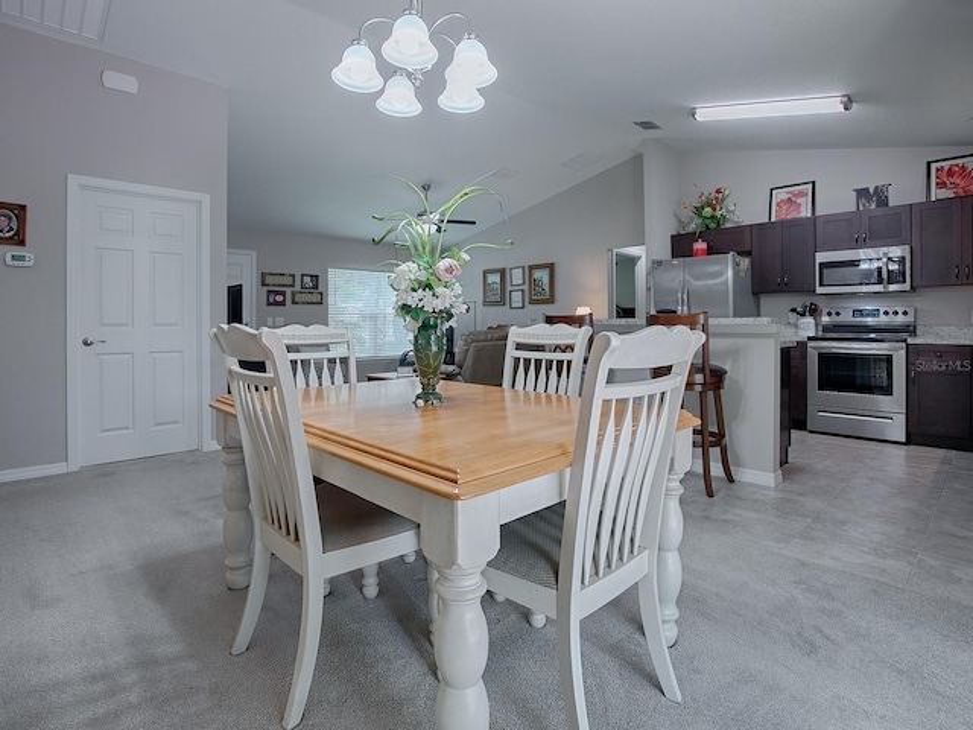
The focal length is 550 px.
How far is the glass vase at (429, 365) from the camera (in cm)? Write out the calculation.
Opposite edges: (430, 324), (424, 406)
Actual size ≈ 27.3 cm
Apparent size = √((430 − 424)² + (406 − 324)²) = 82 px
Depth = focal length × actual size ÷ apparent size = 550 × 27.3 ÷ 82 = 183.1 cm
